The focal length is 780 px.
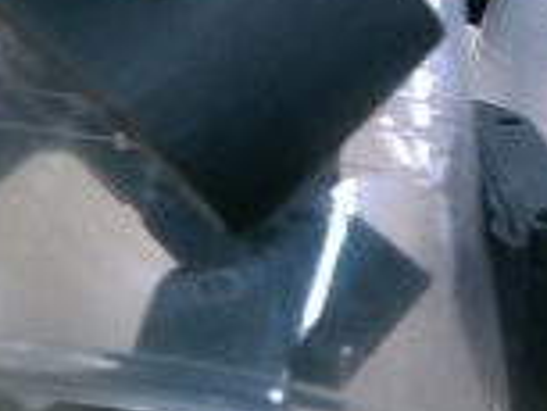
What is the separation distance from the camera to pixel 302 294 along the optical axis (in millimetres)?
62

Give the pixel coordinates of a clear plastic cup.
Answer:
(105, 280)

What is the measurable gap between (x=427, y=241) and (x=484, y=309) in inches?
0.41

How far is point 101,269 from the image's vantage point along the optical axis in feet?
0.204

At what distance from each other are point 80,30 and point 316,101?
15 mm

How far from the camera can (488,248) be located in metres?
0.081

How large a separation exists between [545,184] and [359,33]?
4.5cm

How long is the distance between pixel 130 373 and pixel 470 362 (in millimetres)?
31

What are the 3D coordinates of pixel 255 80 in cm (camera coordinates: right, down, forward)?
(-0.1, -0.7, 4.6)

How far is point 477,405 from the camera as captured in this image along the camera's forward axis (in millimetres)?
70

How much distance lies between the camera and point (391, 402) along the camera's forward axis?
0.062 meters

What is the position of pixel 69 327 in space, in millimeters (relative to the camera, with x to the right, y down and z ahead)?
(-15, 9, 61)

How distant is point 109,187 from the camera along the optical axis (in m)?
0.065

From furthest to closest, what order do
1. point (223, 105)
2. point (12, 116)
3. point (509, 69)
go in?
point (509, 69)
point (12, 116)
point (223, 105)

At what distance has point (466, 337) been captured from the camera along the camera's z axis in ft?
0.236

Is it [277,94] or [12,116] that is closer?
[277,94]

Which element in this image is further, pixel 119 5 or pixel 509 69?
pixel 509 69

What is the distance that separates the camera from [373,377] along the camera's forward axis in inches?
2.47
